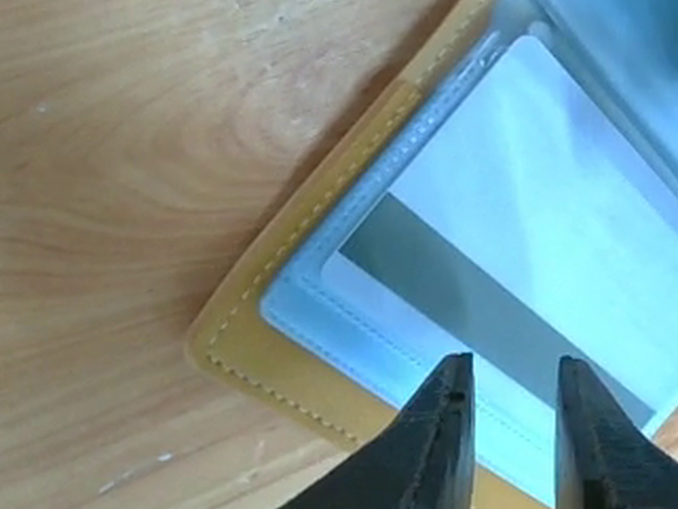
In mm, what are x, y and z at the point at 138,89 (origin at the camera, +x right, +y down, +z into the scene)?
(-28, -24, 142)

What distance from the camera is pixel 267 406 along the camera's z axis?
169mm

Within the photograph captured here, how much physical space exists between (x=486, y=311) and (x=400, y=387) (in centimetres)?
2.1

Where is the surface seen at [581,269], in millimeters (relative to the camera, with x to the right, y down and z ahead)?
(47, 3, 172)

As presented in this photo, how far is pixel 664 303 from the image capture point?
0.598 feet

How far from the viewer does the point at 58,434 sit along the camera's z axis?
0.514 feet

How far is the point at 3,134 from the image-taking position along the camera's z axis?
13.8 centimetres

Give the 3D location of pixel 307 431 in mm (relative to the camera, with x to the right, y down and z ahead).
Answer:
(-5, 33, 174)

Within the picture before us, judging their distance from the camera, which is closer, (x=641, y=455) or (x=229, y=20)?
(x=641, y=455)

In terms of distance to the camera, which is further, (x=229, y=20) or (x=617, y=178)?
(x=617, y=178)

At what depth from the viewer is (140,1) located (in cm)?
13.8

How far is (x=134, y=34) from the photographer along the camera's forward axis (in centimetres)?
13.9

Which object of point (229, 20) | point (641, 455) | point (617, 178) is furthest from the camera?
point (617, 178)

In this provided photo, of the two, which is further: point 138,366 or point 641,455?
point 138,366

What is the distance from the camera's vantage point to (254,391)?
16.5 cm

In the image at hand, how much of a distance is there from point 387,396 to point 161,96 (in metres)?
0.07

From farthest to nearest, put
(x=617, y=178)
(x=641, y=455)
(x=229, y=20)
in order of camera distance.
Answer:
(x=617, y=178) > (x=229, y=20) > (x=641, y=455)

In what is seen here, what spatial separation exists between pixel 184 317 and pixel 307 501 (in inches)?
2.85

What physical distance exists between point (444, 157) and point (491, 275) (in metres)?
0.03

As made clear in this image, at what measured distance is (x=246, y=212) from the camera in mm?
155

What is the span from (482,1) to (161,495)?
0.334ft

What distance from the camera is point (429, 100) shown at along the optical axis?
0.15 meters

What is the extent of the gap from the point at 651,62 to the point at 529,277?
0.05 metres
